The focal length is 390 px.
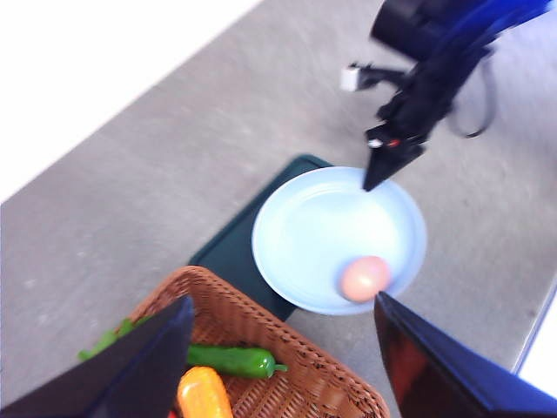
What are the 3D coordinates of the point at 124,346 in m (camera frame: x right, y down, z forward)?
(-0.038, 0.032, 0.092)

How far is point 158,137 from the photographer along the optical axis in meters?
0.76

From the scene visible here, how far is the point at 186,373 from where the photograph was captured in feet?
1.39

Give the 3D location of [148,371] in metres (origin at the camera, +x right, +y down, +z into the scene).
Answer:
(-0.032, 0.037, 0.091)

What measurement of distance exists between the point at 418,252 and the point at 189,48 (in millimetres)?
719

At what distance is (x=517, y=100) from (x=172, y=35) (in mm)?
688

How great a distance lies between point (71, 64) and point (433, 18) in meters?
0.62

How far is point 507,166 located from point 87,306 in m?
0.64

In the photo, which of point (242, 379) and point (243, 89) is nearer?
point (242, 379)

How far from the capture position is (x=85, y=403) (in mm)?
70

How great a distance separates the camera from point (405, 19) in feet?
1.26

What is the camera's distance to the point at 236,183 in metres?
0.66

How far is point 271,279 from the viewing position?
457 millimetres

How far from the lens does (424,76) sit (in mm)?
406

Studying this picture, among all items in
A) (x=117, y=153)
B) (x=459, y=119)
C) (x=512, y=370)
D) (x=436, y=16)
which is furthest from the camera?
(x=117, y=153)

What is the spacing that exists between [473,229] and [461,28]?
278 mm

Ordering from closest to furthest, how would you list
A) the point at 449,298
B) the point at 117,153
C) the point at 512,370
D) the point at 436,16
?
the point at 436,16, the point at 512,370, the point at 449,298, the point at 117,153

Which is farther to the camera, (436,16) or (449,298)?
(449,298)

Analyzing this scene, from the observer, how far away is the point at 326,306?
433mm

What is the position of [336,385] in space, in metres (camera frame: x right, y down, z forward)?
(0.047, 0.177, 0.397)

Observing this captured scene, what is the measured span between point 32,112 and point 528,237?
0.80 m

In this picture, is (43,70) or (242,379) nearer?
(242,379)

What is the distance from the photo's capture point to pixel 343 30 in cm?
89.0
